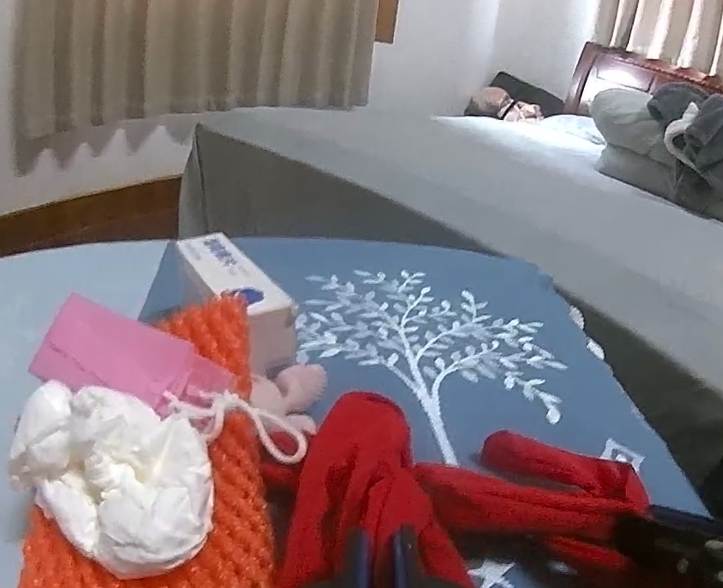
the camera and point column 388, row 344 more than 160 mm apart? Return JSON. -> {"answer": true}
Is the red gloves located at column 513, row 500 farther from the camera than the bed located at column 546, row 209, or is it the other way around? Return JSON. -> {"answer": "bed"}
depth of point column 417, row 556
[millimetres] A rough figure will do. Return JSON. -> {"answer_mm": 98}
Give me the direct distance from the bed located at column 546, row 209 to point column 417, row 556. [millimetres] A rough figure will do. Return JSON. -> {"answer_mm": 850}
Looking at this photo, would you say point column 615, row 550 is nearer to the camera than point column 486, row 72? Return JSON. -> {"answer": true}
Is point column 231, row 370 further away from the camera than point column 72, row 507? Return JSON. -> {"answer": true}
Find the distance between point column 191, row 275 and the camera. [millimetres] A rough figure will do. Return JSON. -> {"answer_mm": 265}
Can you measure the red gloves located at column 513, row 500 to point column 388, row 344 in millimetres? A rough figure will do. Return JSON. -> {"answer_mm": 153}
